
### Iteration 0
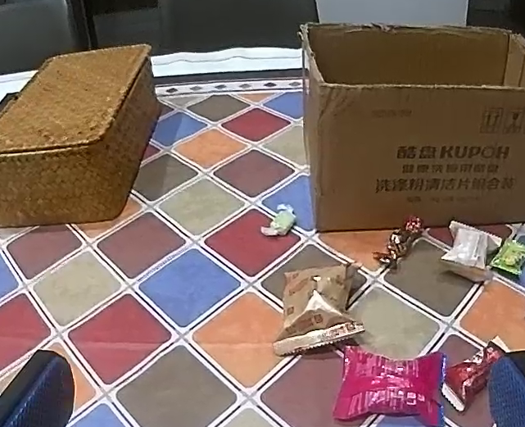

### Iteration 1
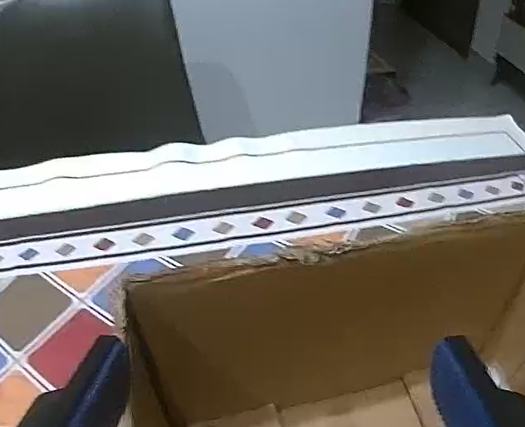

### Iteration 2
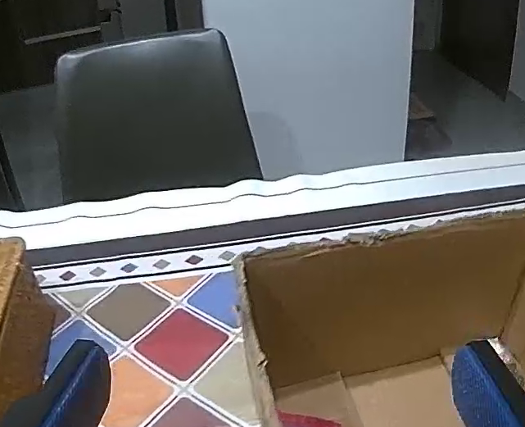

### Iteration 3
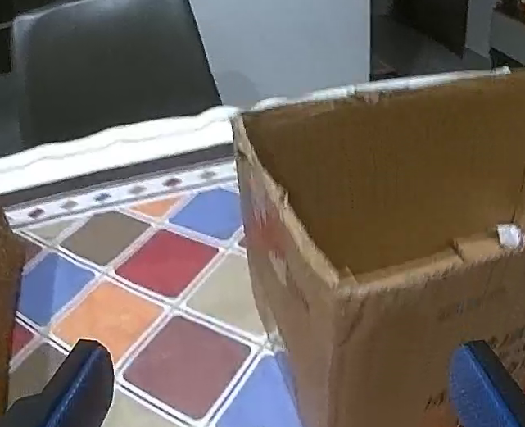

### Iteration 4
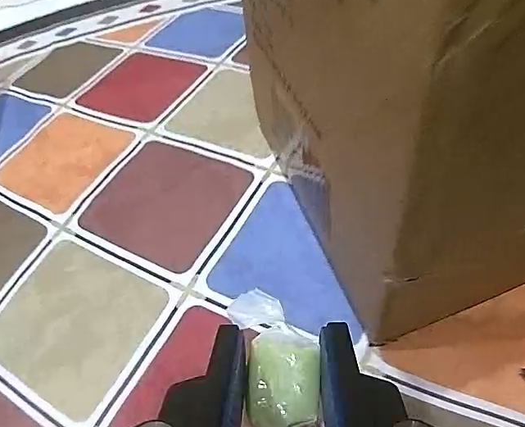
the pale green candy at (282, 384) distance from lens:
10.7 centimeters
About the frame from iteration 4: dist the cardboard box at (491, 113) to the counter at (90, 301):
17.3 centimeters
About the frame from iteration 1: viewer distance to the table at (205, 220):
47.0 centimeters
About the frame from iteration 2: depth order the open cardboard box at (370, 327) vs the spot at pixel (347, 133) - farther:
The spot at pixel (347, 133)
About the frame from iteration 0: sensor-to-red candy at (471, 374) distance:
31.7 centimeters
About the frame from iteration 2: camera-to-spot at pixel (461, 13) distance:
306.0 centimeters
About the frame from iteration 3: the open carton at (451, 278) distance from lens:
16.8 centimeters
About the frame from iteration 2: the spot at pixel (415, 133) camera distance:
191.7 centimeters
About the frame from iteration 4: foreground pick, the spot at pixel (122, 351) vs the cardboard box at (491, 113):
The cardboard box at (491, 113)
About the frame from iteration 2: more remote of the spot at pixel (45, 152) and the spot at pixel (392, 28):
The spot at pixel (45, 152)
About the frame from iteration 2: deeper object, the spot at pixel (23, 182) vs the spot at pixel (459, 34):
The spot at pixel (459, 34)
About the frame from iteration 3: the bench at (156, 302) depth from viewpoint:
37.5 centimeters
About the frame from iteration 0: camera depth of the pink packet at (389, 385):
31.1 centimeters
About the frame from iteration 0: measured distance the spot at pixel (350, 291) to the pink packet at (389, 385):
9.1 centimeters
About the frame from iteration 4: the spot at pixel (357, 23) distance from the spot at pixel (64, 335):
16.5 centimeters
